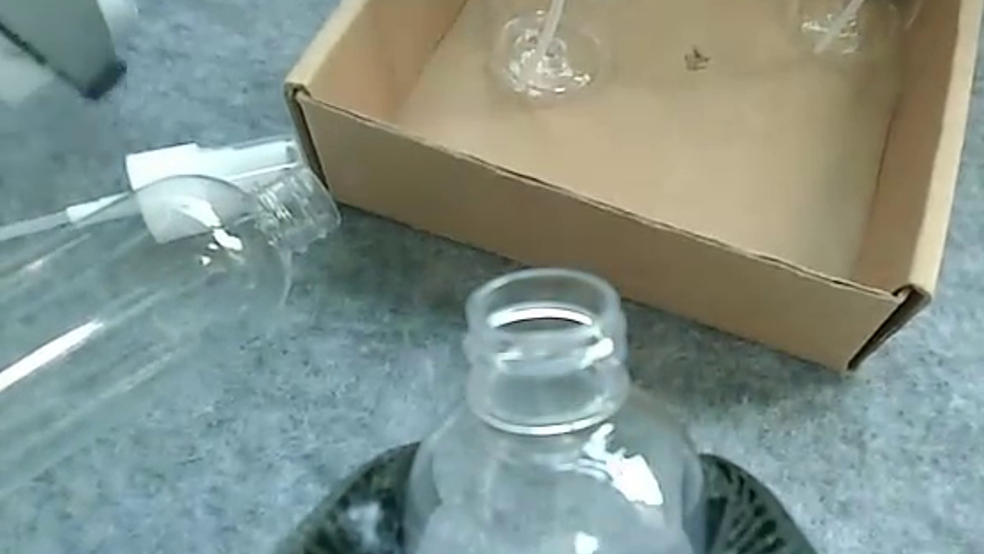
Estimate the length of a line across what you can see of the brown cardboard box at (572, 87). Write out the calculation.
Real span ≈ 15.6 cm
Endpoints: (306, 50), (961, 141)
Span in pixels = √((961 − 306)² + (141 − 50)²) = 661 px
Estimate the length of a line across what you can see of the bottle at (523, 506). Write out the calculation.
Real span ≈ 4.1 cm
Endpoints: (406, 506), (702, 506)
Span in pixels = 702 − 406 = 296 px
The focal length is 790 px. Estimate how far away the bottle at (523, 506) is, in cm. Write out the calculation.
Distance from the camera = focal length × real span / span in pixels = 790 × 4.1 / 296 = 10.9 cm
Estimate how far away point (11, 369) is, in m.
0.192
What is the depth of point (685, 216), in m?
0.223
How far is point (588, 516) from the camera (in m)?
0.106
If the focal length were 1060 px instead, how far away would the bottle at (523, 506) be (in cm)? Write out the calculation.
Distance from the camera = focal length × real span / span in pixels = 1060 × 4.1 / 296 = 14.7 cm
